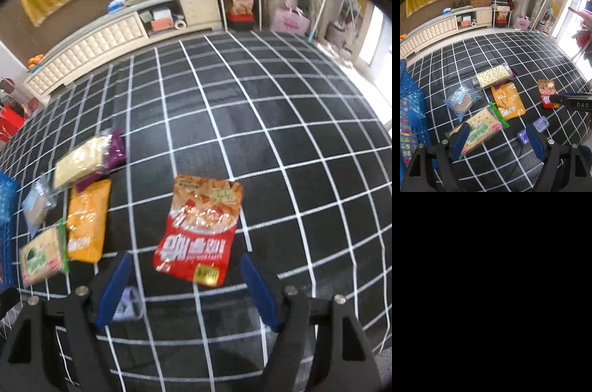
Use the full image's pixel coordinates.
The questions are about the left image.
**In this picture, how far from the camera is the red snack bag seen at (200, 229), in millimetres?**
152mm

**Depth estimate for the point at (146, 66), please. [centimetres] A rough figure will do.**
26cm

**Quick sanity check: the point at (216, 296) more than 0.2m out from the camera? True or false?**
False

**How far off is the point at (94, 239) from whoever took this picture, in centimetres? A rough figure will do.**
17cm

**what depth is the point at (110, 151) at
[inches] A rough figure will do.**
7in

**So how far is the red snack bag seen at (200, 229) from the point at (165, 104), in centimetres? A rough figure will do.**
16cm

